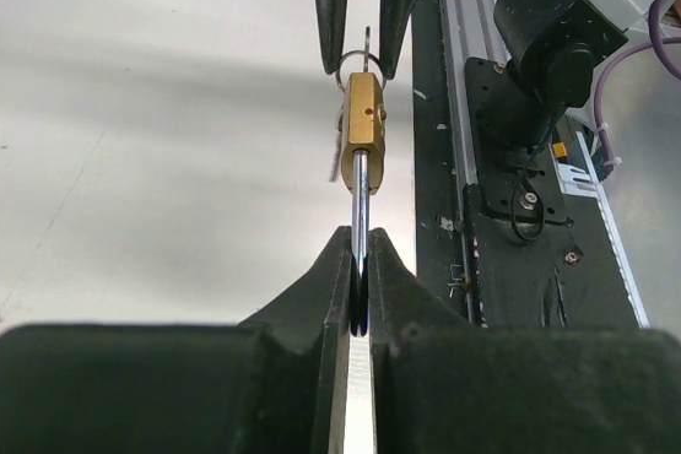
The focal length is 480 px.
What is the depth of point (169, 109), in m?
0.38
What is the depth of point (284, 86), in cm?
42.3
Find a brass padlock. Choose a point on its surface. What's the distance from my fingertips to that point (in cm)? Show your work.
Where the fingertips would meet: pixel (359, 237), depth ≈ 14.9 cm
Brass padlock: pixel (363, 103), depth ≈ 13.8 cm
Ahead = object depth − fingertip depth = 13.8 − 14.9 = -1.1 cm
Right of the fingertips ≈ 0.2 cm
Down from the fingertips ≈ -4.0 cm
Straight-line distance = √(ahead² + right² + down²) = √((-1.1)² + 0.2² + (-4.0)²) = 4.2 cm
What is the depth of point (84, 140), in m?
0.34
